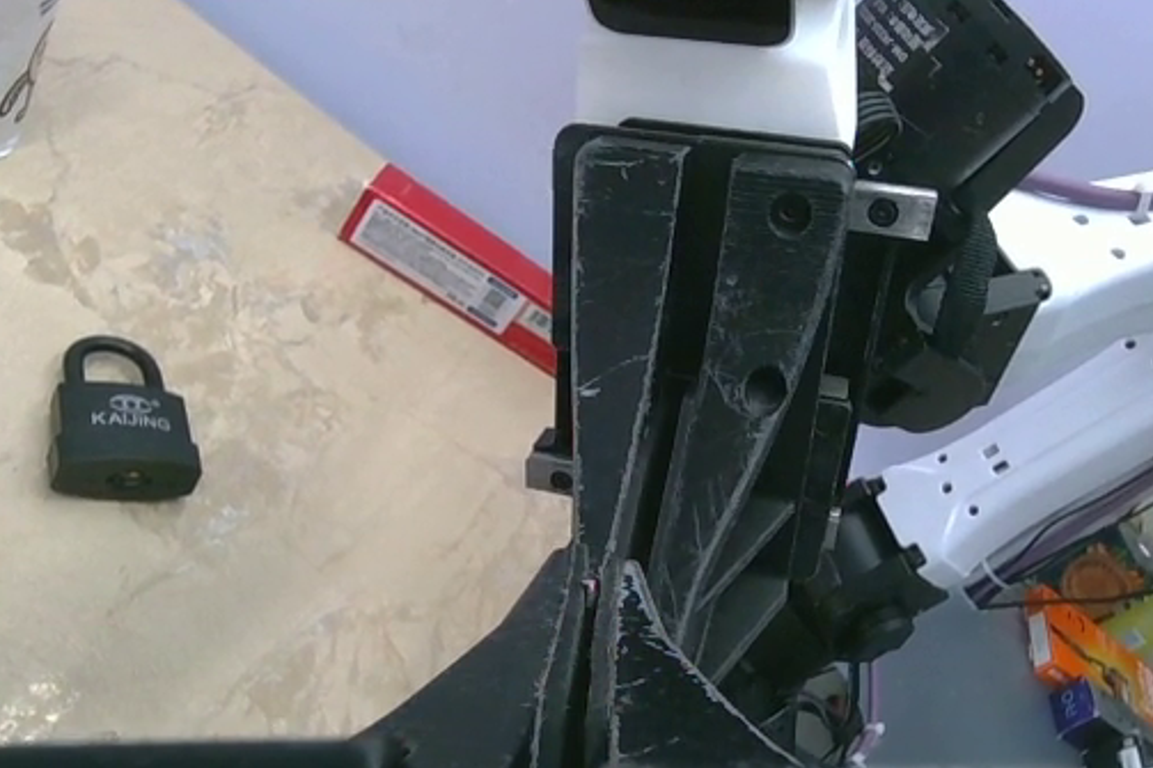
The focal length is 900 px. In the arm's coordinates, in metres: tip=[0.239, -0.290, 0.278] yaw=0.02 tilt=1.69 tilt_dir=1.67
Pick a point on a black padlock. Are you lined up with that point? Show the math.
Black padlock: at (122, 445)
Spot straight below the gripper: below the image
Offset right in the image ≈ -0.099 m
Offset up in the image ≈ 0.190 m
Image right, in the arm's axes = (cos(yaw), sin(yaw)) = (cos(0.02), sin(0.02)) = (1.000, 0.020)
Image up, in the arm's axes = (-sin(yaw), cos(yaw)) = (-0.020, 1.000)
Move = offset right * image right + offset up * image up = -0.099 * (1.000, 0.020) + 0.190 * (-0.020, 1.000) = (-0.103, 0.188) m
New position = tip + move = (0.239, -0.290) + (-0.103, 0.188) = (0.136, -0.102) m
Distance to move = sqrt((-0.103)^2 + 0.188^2) = 0.214 m
Lined up (within 0.02 m)? 0.214 >= 0.02, so no
